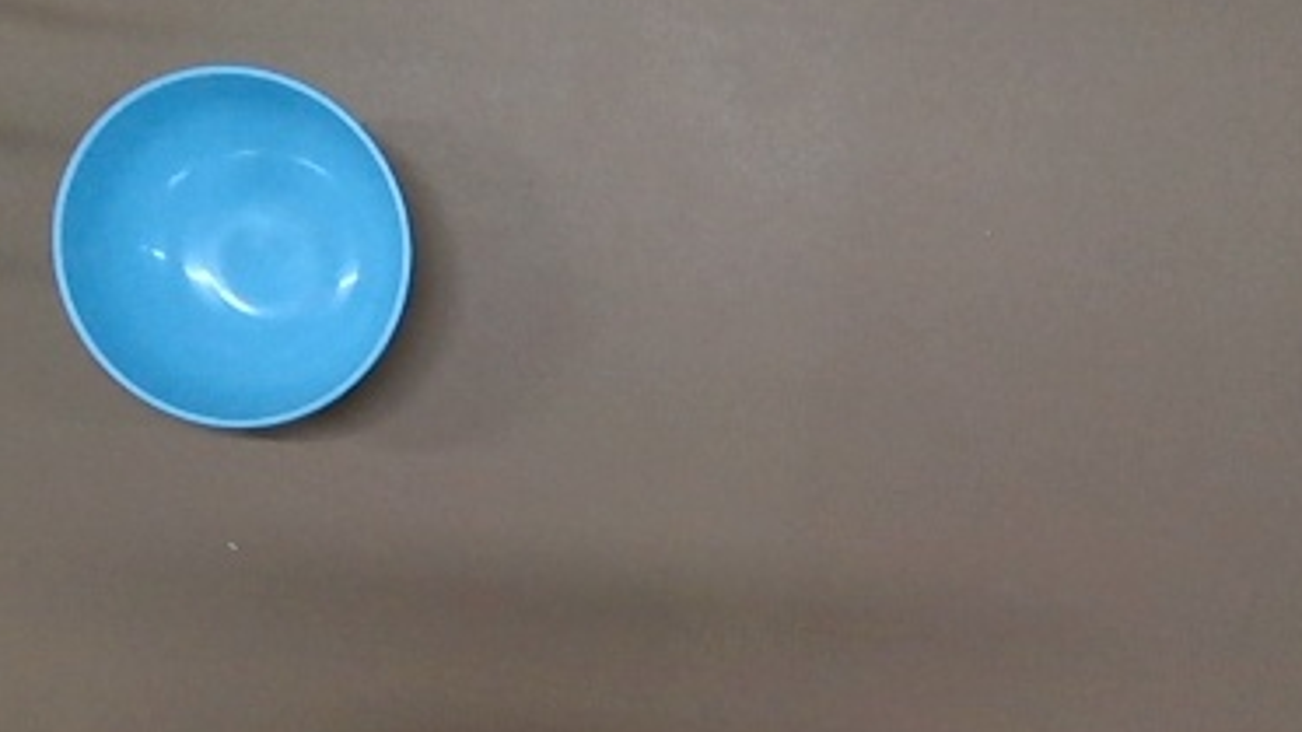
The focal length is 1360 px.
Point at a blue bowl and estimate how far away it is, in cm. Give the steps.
Location: (229, 218)
Edges: (54, 246), (411, 246)
Size in the image = 411 - 54 = 357 px
Real size ≈ 13.3 cm
Depth = focal length * real size / size in the image = 1360 * 13.3 / 357 = 50.7 cm
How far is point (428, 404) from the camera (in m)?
0.570
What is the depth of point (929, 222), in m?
0.563
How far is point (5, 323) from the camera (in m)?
0.562
